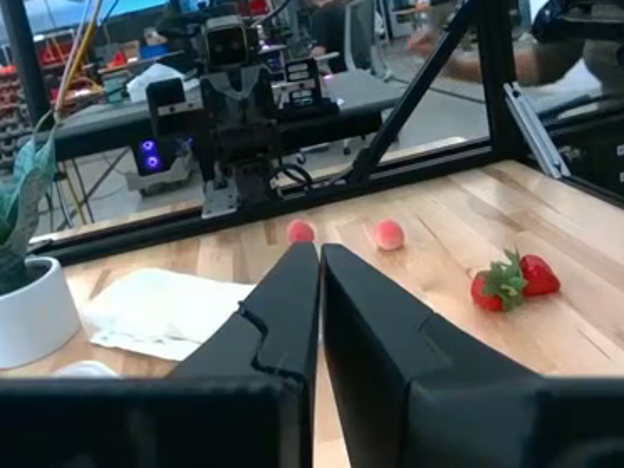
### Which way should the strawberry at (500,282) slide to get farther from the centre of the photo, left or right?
right

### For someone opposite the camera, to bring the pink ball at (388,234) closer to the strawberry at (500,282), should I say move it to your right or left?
left

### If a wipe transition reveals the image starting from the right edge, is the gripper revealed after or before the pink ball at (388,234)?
after

